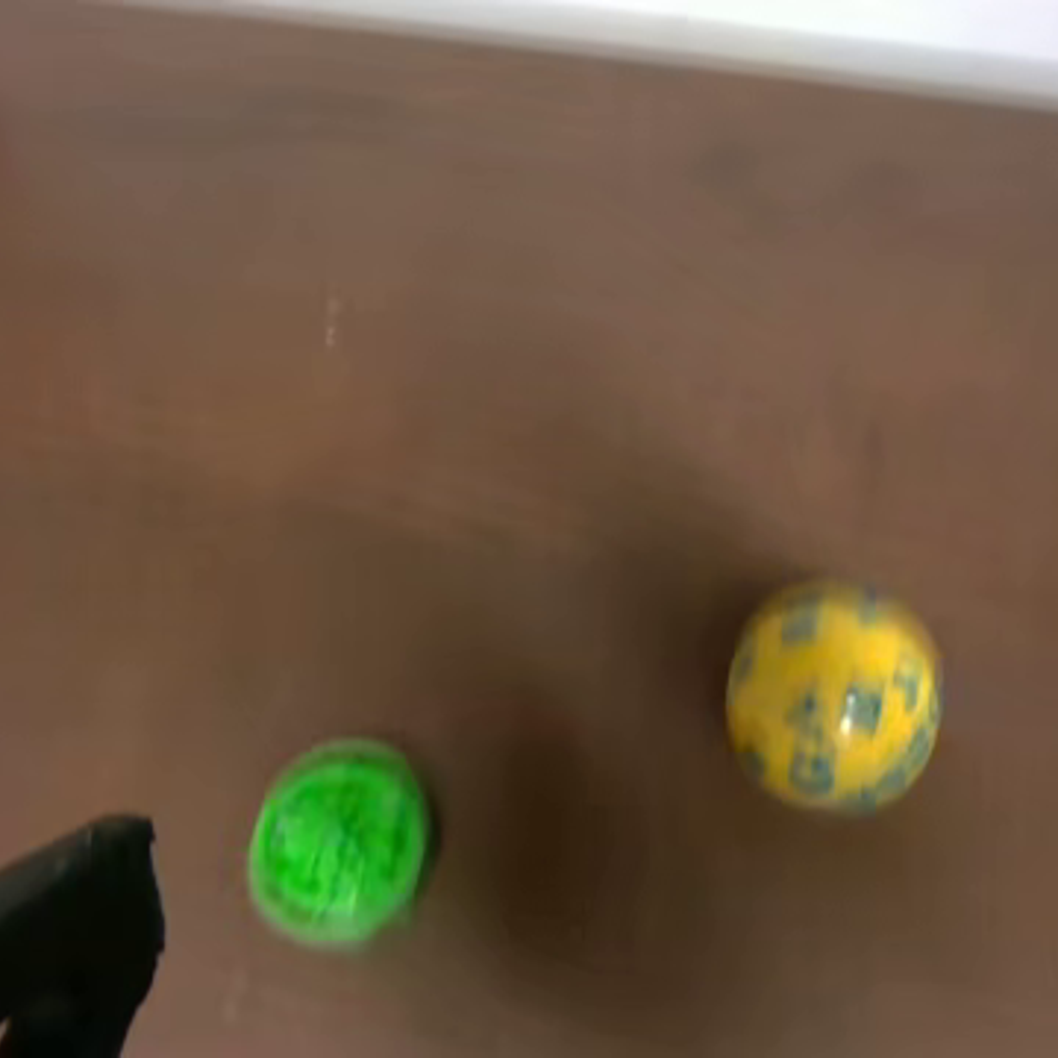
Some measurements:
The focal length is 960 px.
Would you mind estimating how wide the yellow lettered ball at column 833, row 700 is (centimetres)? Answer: 6.2
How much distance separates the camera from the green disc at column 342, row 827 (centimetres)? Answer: 28.4
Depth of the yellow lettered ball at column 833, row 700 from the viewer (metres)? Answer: 0.272
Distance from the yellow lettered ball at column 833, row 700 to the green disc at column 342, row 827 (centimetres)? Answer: 14.9
